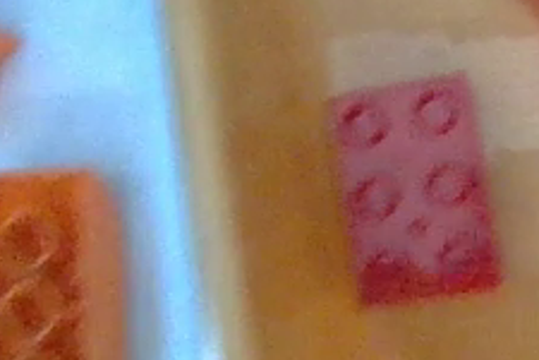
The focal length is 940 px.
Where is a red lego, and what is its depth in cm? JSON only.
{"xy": [408, 138], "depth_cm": 20.7}
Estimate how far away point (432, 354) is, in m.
0.220
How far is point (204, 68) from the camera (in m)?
0.167
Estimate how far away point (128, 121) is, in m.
0.232
